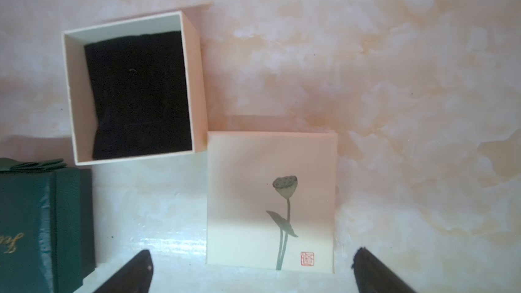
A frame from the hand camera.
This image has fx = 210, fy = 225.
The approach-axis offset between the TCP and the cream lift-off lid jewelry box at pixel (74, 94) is 8 cm.
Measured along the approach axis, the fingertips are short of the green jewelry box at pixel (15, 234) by 3 cm.
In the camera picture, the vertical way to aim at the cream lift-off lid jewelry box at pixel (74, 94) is up.
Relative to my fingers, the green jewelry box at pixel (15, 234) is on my left.
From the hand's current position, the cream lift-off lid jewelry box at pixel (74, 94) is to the left.
